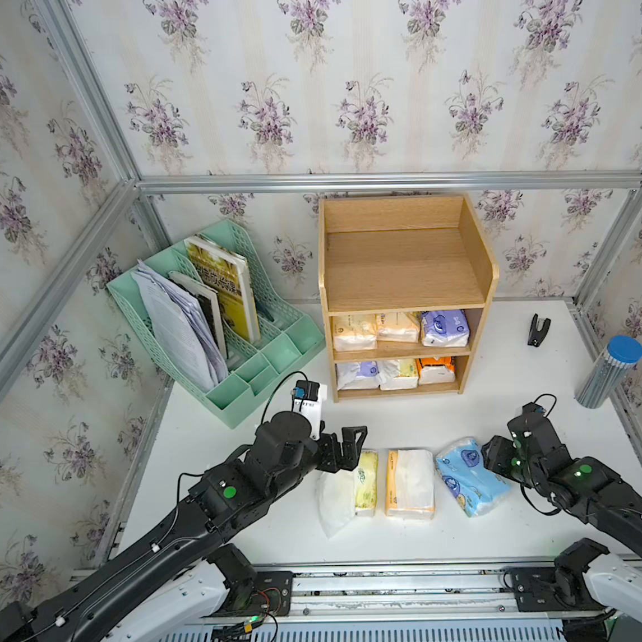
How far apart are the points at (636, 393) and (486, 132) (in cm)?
74.2
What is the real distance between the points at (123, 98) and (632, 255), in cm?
122.7
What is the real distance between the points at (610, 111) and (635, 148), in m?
0.122
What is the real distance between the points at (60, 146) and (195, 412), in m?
0.609
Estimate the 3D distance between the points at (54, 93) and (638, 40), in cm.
108.5
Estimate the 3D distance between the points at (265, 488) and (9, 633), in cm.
27.1
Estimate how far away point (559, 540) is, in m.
0.814
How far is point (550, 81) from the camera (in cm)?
83.1
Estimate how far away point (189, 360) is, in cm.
93.7
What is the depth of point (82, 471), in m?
0.814
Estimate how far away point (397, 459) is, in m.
0.862
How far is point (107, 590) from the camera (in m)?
0.432
